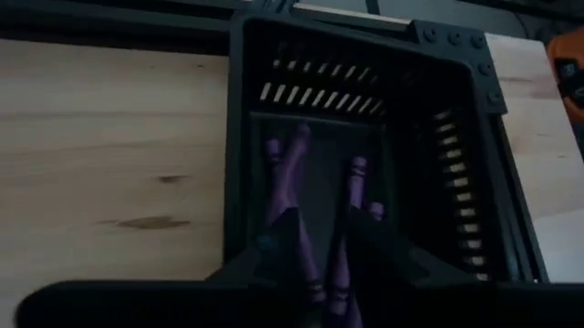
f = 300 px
Q1. Need the closer of pixel (470, 191) and pixel (68, 216) to the camera.
A1. pixel (68, 216)

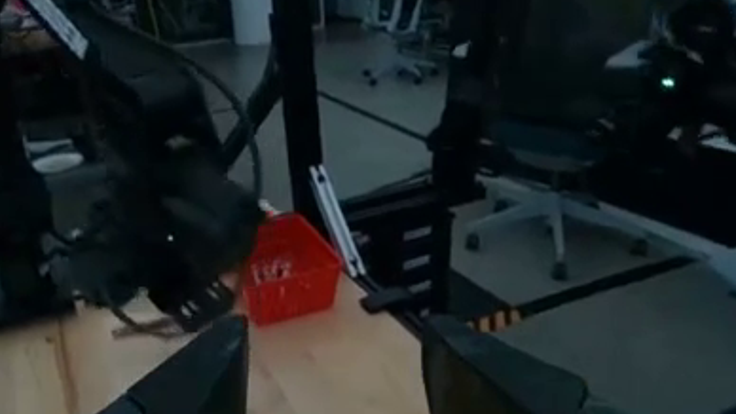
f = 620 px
Q2. Need the closer of pixel (38, 401) and pixel (551, 380) to the camera.
A2. pixel (551, 380)

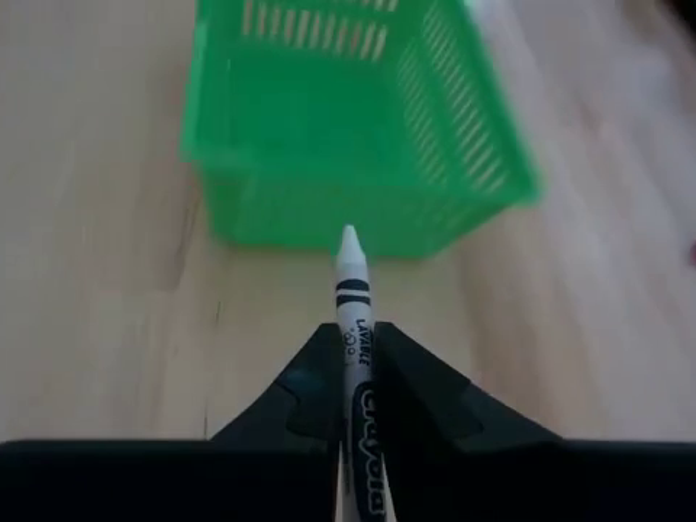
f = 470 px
Q3. Need the closer of pixel (689, 193) and pixel (586, 370) to the camera.
A3. pixel (586, 370)

